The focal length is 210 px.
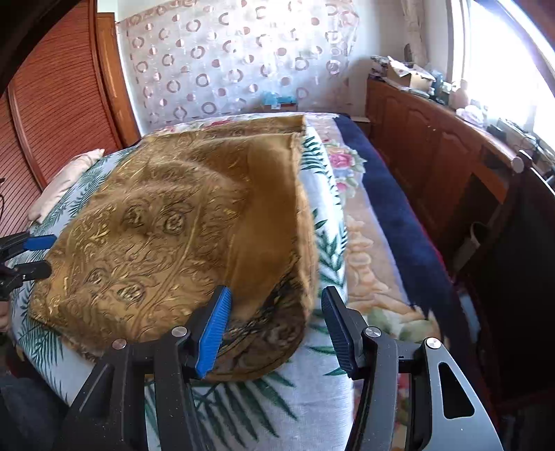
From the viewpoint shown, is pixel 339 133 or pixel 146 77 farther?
pixel 146 77

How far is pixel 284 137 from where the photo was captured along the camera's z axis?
199 mm

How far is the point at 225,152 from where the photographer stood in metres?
0.22

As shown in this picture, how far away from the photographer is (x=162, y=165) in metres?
0.23

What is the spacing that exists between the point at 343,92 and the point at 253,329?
84.42 inches

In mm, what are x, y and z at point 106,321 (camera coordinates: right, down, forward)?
(-115, 58, 106)

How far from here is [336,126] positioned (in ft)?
3.51

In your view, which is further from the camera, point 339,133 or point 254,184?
point 339,133

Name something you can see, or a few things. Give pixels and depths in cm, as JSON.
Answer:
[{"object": "gold cloth", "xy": [167, 236], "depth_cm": 15.5}]

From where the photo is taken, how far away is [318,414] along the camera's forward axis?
0.291 feet

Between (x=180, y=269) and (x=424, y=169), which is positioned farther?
(x=424, y=169)

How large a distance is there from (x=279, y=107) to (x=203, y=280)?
1.86 meters

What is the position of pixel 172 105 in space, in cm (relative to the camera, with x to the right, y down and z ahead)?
(-104.5, -133.4, 171.4)

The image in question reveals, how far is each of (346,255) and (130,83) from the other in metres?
2.54

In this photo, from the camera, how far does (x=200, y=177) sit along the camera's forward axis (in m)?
0.18

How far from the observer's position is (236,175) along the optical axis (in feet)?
0.63

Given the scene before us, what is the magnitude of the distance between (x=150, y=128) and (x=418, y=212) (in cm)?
261.1

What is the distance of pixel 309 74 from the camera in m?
1.51
